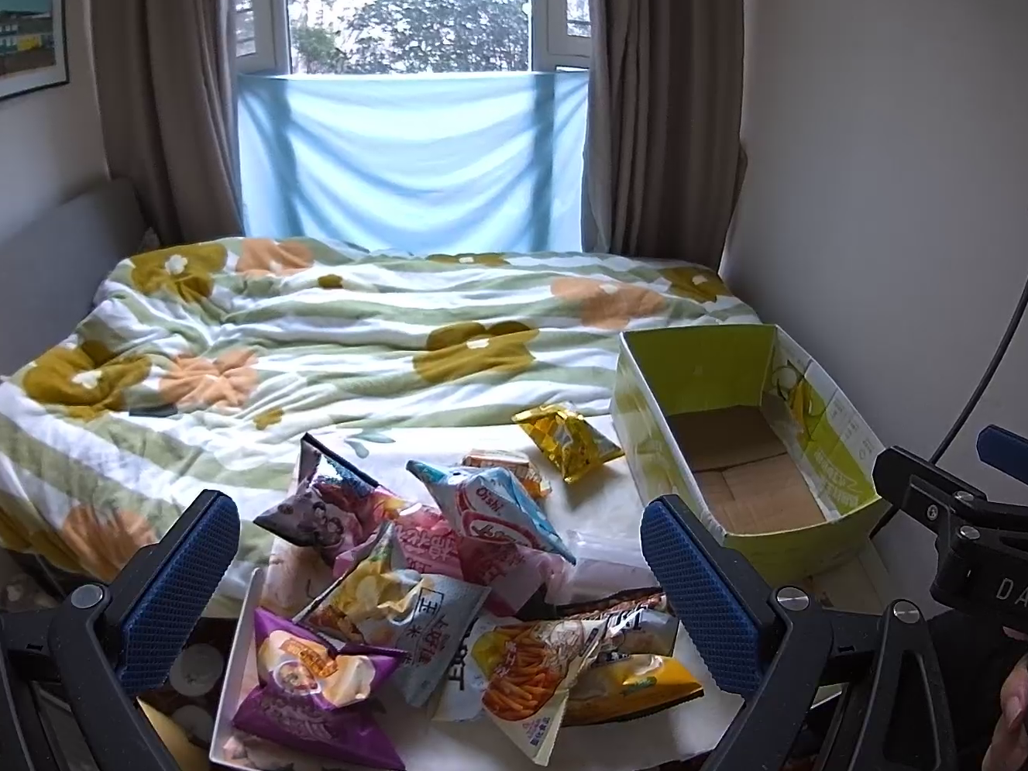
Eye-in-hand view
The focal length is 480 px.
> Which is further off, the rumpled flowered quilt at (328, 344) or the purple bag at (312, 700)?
The rumpled flowered quilt
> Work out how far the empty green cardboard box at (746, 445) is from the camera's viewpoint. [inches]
About 22.0 inches
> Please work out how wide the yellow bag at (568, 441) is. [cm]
About 6.6 centimeters
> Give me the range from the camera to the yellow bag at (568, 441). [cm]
About 53.0 centimeters
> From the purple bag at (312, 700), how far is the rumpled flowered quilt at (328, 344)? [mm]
About 942 millimeters
